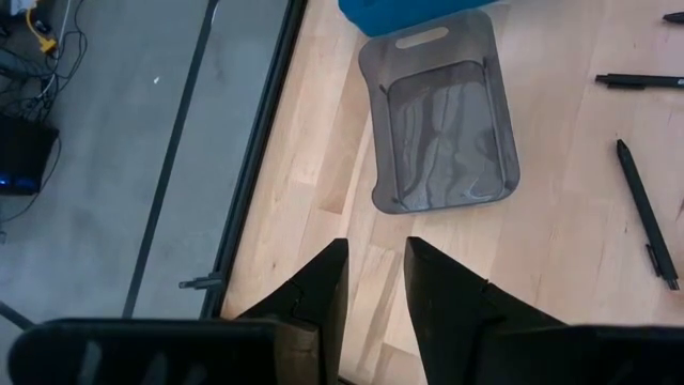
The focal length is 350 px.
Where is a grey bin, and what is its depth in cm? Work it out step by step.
Location: (445, 144)
Edges: (423, 23), (449, 206)
Span in the image = sqrt((449 - 423)**2 + (206 - 23)**2) = 185 px
True span ~ 20.7 cm
Distance from the camera = focal length * true span / span in the image = 350 * 20.7 / 185 = 39.2 cm
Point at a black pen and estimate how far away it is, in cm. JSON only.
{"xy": [658, 255], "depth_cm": 31.6}
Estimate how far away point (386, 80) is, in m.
0.44
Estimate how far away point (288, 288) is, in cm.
7.1
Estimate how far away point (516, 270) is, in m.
0.36
